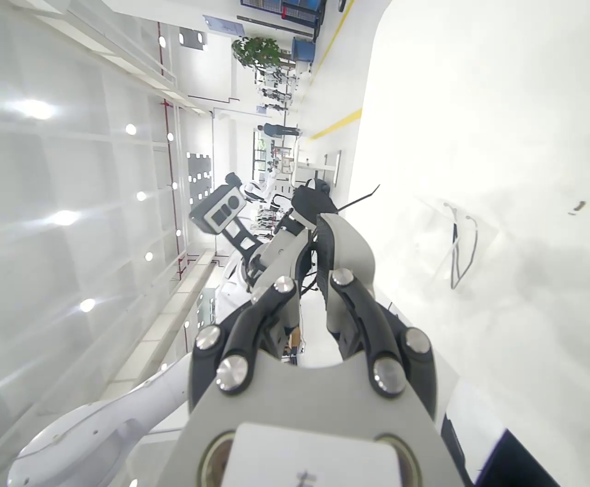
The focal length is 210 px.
Input: What's the range from the camera to the point at 76,183? Answer in meters. Format: JSON
Output: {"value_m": 3.55}
Input: Please compare the point at 114,101 and the point at 505,262 and say which is nearer to the camera. Format: JSON
Output: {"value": "point at 505,262"}
Input: Which is the more faraway one, the point at 329,181 or the point at 97,246? Format: JSON
Output: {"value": "point at 97,246"}
Input: Does the point at 441,313 sit beyond the 0.18 meters mark from the camera? Format: JSON
Output: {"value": true}
Input: What's the camera depth reading for the point at 482,328? Answer in meters. Format: JSON
Output: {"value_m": 0.22}
Input: How distant is the point at 114,101 from the point at 441,313? Answer in meters. Format: JSON
Output: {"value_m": 6.25}
